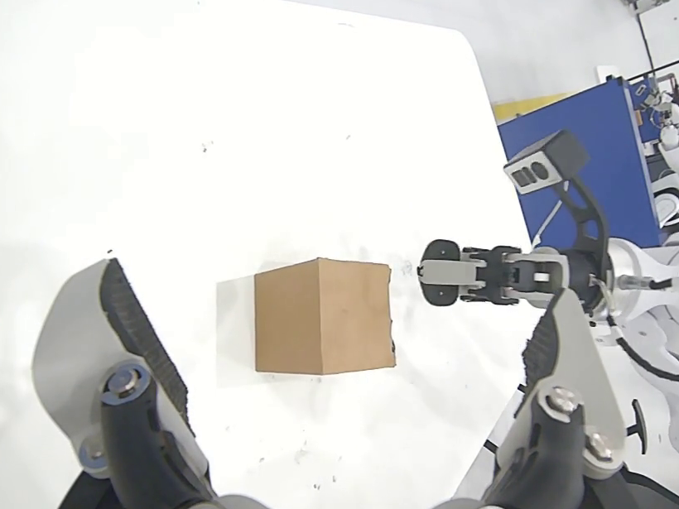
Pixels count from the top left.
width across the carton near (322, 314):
109 mm
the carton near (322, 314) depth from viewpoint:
278 mm
